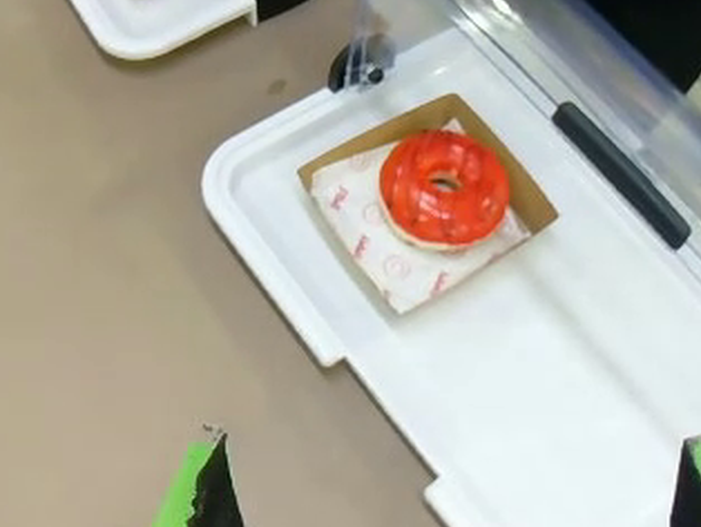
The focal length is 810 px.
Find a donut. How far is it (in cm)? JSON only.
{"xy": [445, 190], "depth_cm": 56.4}
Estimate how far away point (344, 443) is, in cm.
50.6
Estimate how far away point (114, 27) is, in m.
0.604
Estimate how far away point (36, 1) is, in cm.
63.7
